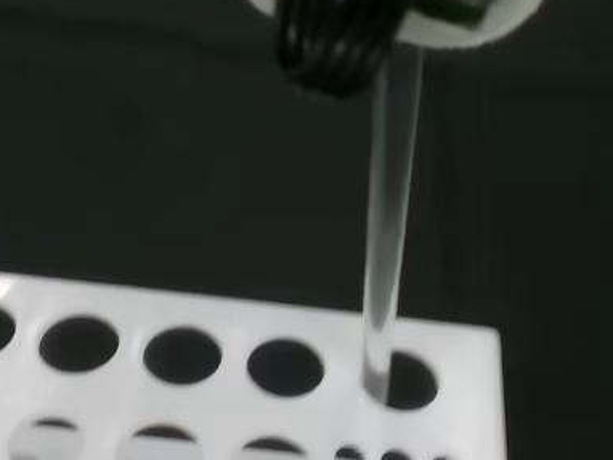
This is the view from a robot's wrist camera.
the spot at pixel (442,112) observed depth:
0.484 metres
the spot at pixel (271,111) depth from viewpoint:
0.475 metres
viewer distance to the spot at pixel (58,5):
0.518 metres
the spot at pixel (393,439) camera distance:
0.252 metres
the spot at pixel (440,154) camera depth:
0.463 metres
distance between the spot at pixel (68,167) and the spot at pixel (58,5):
0.124 metres
